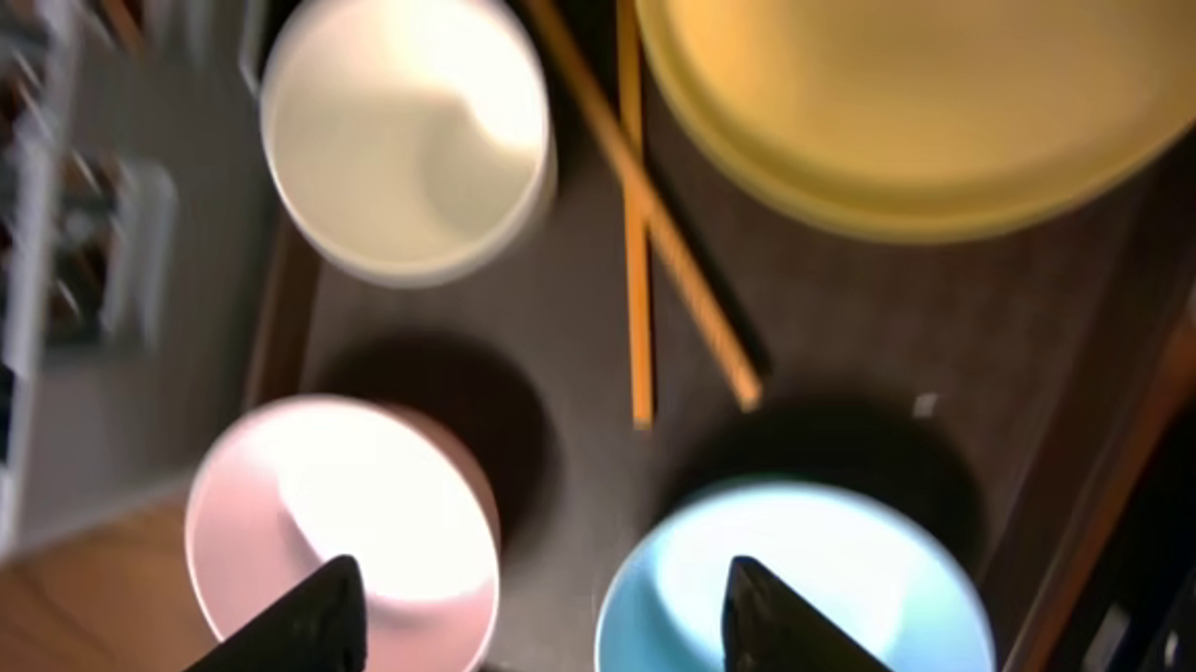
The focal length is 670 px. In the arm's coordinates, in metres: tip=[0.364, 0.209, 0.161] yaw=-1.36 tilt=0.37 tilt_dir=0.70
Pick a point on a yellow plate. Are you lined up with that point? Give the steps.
Yellow plate: pixel (921, 120)
Where the gripper would land: (616, 418)
Gap right in the image ≈ 0.100 m
Gap up in the image ≈ 0.104 m
Image right, in the arm's axes = (cos(yaw), sin(yaw)) = (cos(-1.36), sin(-1.36)) = (0.209, -0.978)
Image up, in the arm's axes = (-sin(yaw), cos(yaw)) = (0.978, 0.209)
Move = gap right × image right + gap up × image up = 0.100 × (0.209, -0.978) + 0.104 × (0.978, 0.209) = (0.123, -0.076) m
Target = tip + move = (0.364, 0.209) + (0.123, -0.076) = (0.487, 0.133) m
Distance to move = √(0.123² + (-0.076)²) = 0.145 m
Lined up (within 0.02 m)? 0.145 ≥ 0.02, so no
